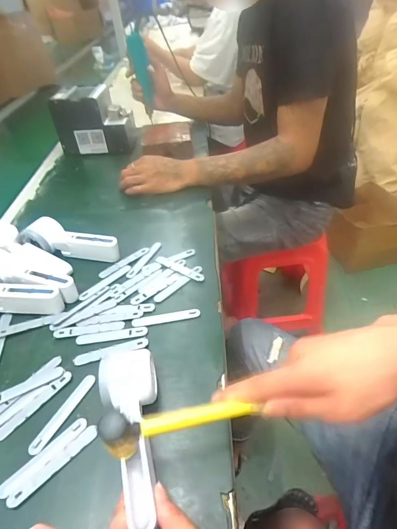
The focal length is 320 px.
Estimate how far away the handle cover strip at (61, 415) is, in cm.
36.4
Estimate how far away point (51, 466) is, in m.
0.32
